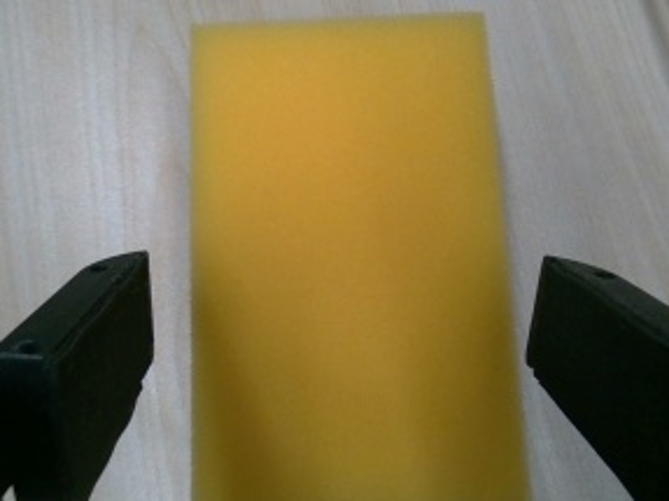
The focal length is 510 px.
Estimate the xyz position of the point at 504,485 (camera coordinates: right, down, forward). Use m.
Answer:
(0.034, 0.047, 0.106)

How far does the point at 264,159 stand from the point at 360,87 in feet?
0.09

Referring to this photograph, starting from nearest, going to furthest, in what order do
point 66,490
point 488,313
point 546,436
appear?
point 66,490 → point 488,313 → point 546,436

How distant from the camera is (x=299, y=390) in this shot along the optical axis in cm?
10.5

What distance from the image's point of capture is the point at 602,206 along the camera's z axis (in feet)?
0.49

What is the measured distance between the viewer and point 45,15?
0.15 meters

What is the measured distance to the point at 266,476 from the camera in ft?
0.34

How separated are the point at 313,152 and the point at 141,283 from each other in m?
0.05

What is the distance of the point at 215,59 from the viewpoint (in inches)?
4.48

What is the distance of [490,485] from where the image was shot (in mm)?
106

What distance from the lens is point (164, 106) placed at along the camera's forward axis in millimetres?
146

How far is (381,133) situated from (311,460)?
7.1 cm

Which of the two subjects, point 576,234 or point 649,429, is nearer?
point 649,429

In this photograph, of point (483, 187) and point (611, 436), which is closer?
point (611, 436)

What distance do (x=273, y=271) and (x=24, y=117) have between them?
0.10 m

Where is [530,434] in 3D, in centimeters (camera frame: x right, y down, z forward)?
(5.2, 4.9, 14.0)

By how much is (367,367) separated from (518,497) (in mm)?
40

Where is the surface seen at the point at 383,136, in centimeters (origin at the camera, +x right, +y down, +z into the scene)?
(1.1, -2.5, 11.3)

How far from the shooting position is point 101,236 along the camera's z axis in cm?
14.0

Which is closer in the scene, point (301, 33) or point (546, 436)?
point (301, 33)

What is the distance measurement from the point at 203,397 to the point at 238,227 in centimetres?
3.7

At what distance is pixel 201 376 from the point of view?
4.15 inches

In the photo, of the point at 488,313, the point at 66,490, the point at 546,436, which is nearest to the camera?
the point at 66,490
